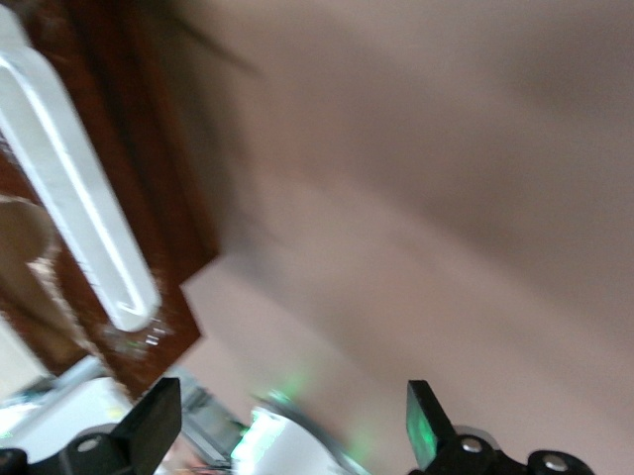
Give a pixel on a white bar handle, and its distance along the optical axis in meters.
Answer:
(73,188), 0.246 m
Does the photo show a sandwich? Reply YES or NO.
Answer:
NO
